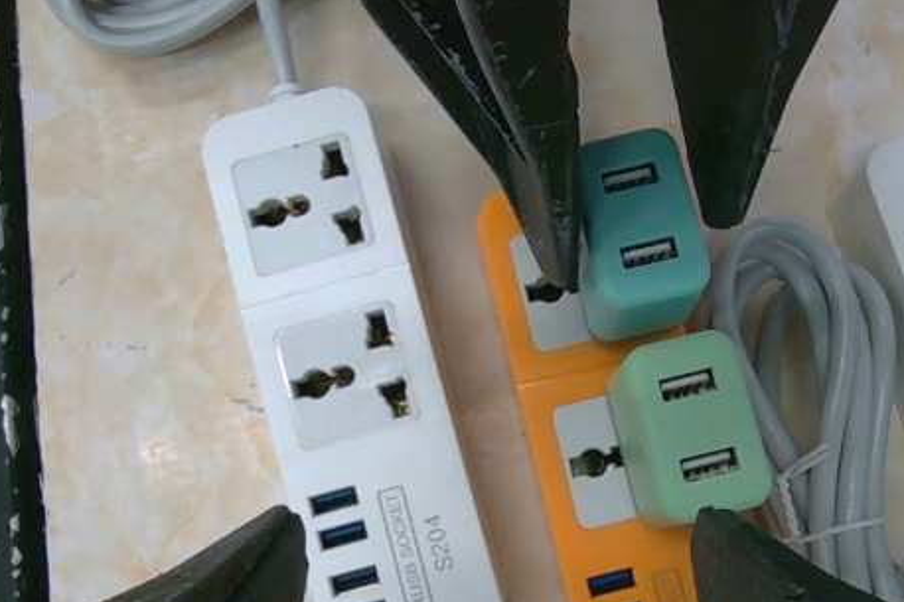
In an unaltered print of this photo, which half, right or left, should you tell a friend to check for the teal plug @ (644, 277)? Return JSON.
Answer: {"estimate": "right"}
Which half, bottom or top, does the teal plug occupy after the frame is given a three-quarter turn clockwise? Return JSON.
Answer: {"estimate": "top"}
